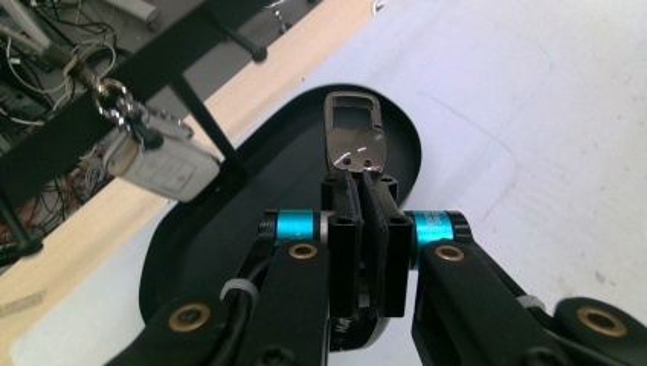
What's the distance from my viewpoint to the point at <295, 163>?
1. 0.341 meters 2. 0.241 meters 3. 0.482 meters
1. 0.341 meters
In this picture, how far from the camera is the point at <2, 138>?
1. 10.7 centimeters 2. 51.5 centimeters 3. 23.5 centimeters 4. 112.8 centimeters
4. 112.8 centimeters
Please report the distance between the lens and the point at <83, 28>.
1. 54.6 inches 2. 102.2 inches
1. 54.6 inches
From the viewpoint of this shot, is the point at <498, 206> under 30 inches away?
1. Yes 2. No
1. Yes
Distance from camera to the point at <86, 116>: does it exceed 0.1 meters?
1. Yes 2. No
1. Yes
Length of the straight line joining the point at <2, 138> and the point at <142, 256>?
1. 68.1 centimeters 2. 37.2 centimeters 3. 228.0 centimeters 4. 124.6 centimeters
4. 124.6 centimeters
